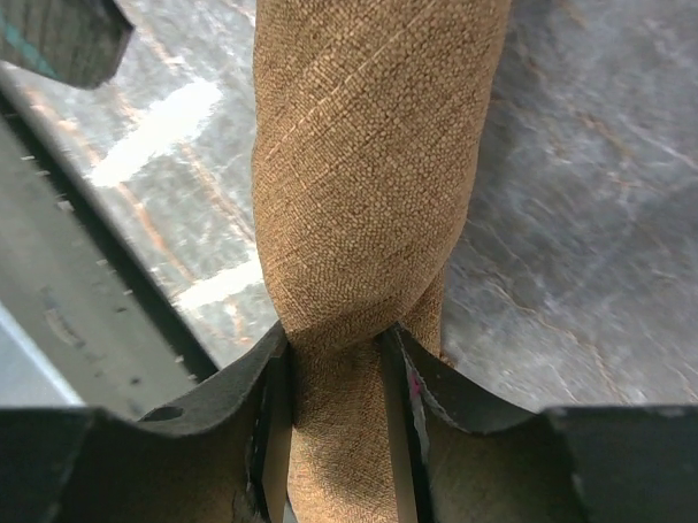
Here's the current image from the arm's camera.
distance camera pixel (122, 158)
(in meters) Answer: 0.176 meters.
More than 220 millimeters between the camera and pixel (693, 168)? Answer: No.
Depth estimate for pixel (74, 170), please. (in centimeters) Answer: 19.2 centimeters.
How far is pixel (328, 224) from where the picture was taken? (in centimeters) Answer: 9.8 centimeters.
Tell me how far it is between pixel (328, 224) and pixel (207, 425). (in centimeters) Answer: 4.9 centimeters.
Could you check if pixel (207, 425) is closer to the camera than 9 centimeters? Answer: Yes.
